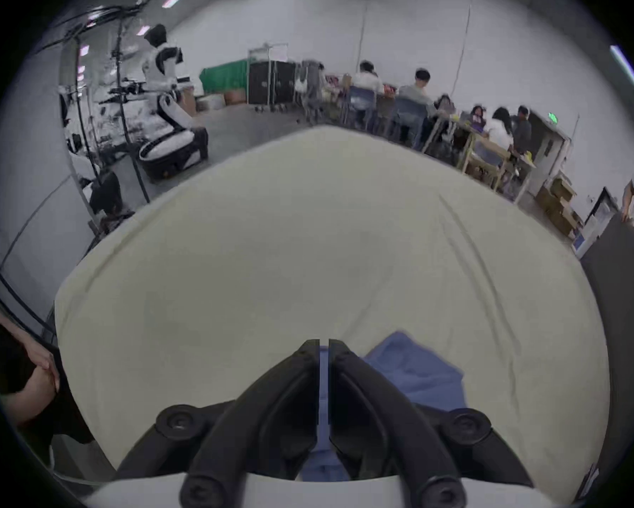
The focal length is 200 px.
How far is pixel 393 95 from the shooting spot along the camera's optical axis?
7.550ft

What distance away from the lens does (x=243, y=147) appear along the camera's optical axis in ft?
7.28

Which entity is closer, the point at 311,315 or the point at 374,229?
the point at 311,315

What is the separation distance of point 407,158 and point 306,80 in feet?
9.52

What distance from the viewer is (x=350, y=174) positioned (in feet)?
1.96

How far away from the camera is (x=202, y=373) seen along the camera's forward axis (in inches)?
7.87

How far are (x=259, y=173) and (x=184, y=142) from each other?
5.139 feet

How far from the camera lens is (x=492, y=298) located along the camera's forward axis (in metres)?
0.31

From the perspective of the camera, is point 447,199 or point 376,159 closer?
point 447,199

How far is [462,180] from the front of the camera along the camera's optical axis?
78.6cm

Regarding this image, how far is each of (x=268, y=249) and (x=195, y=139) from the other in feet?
6.26

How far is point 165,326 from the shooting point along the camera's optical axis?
232mm

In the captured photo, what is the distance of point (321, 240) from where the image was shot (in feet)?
1.24

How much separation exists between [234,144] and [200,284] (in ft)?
8.80

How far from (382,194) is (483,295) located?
0.37m

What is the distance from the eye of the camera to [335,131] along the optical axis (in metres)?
1.03

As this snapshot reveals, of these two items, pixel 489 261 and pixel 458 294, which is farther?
pixel 489 261

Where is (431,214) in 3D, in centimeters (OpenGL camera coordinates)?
(31.6, 10.9, -49.3)

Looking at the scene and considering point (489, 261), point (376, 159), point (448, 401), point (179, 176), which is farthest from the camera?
point (179, 176)

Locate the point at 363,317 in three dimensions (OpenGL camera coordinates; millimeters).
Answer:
(67, -92, -278)

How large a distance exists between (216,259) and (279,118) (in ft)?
14.47

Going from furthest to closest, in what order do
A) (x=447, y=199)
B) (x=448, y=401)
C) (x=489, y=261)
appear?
(x=447, y=199) > (x=489, y=261) > (x=448, y=401)

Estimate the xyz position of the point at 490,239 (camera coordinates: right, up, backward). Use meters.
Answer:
(0.527, 0.046, -0.463)
